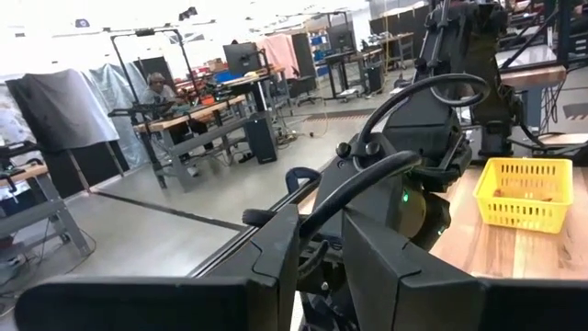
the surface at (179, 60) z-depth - 455 cm
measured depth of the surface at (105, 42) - 454 cm
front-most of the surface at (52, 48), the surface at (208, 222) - The surface at (208, 222)
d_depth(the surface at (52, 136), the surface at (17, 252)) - 136 cm
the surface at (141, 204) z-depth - 361 cm
